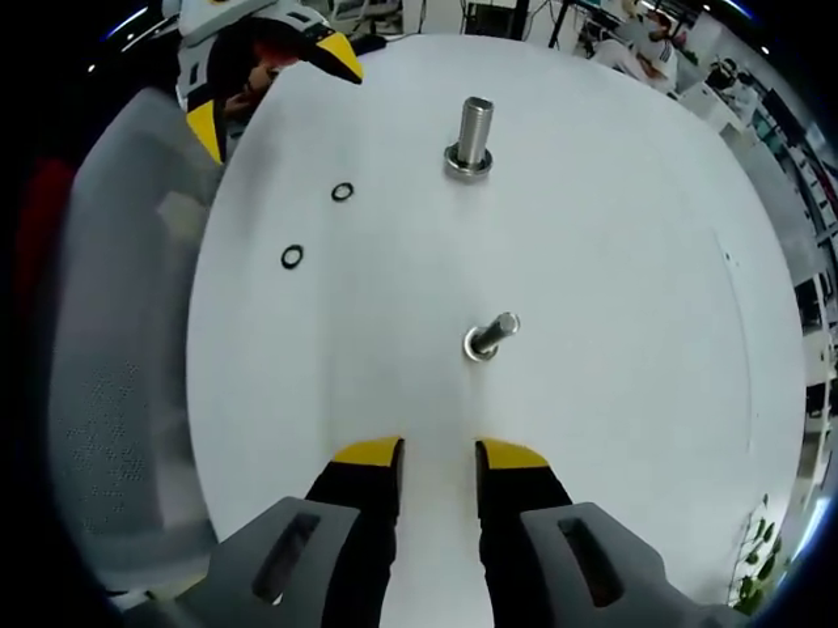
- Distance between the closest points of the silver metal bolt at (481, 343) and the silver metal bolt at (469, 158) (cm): 10.4
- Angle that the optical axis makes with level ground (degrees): 75
